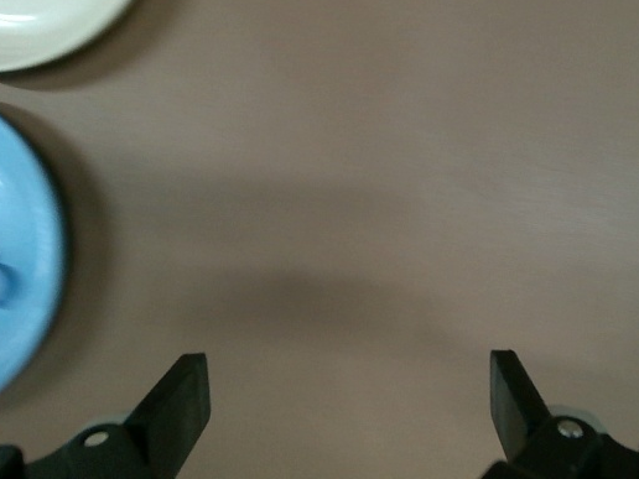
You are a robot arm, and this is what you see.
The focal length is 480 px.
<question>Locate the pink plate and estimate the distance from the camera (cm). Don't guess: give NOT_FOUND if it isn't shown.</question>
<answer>NOT_FOUND</answer>
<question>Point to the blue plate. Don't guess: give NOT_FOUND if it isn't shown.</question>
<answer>21,256</answer>
